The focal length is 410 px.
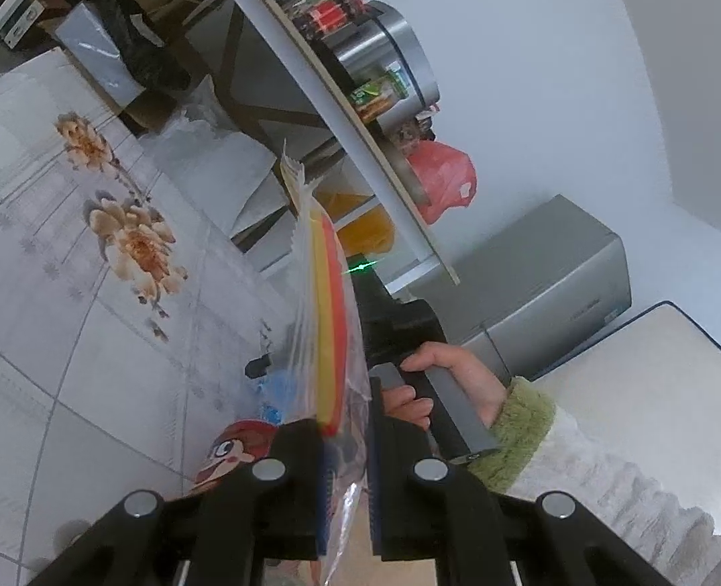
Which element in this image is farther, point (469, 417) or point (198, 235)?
point (198, 235)

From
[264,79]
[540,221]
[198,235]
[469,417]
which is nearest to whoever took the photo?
[469,417]

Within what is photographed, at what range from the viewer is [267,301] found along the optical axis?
54.9 cm

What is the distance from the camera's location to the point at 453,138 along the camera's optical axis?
81.93 inches

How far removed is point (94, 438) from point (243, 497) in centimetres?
18.0

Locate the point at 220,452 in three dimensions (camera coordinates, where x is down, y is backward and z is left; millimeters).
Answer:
(99, -233, 87)

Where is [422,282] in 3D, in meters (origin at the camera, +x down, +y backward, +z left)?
(-0.065, -2.487, -0.378)

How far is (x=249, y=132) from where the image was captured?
4.629 feet

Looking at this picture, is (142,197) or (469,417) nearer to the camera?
(469,417)

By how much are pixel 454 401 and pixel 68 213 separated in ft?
1.11

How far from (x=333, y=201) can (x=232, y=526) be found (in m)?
1.78

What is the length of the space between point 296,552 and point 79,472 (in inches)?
6.80

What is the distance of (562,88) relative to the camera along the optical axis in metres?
2.02

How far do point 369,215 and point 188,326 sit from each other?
1463mm

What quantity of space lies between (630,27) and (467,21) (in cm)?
126.1

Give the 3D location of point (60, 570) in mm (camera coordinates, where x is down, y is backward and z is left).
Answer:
(47, -43, 50)

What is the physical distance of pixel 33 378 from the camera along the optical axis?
0.17 metres

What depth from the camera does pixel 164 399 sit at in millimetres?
266

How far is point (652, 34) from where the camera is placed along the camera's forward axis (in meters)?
1.76

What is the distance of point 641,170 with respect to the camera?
7.781 ft

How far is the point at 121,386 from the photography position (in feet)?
0.76

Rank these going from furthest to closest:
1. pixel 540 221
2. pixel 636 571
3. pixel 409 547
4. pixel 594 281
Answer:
pixel 540 221 → pixel 594 281 → pixel 409 547 → pixel 636 571

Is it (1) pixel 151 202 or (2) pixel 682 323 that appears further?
(2) pixel 682 323
